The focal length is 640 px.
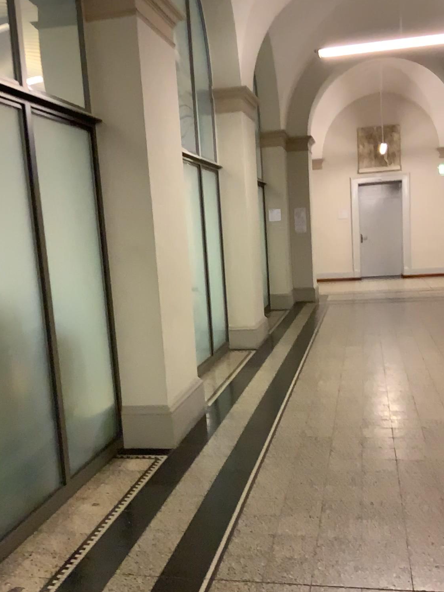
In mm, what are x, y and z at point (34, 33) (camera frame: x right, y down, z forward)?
(-1169, -1635, 4057)

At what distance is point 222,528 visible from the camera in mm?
3002

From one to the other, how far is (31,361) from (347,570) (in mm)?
1840

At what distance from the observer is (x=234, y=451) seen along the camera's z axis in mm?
4053

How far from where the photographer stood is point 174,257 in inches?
178

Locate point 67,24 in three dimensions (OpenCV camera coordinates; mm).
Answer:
(-998, -1751, 4199)

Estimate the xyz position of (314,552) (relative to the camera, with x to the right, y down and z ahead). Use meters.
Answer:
(0.40, 1.12, 2.72)

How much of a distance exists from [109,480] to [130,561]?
1018mm

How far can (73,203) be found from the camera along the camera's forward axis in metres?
3.91

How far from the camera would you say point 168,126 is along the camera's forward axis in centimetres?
452

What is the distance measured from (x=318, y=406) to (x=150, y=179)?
2113 mm

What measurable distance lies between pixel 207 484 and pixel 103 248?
1.70 metres

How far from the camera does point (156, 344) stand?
4.23 m

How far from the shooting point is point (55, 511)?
3321 mm

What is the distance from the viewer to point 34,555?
2849mm

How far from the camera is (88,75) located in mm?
4089

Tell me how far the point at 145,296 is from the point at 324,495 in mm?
1735
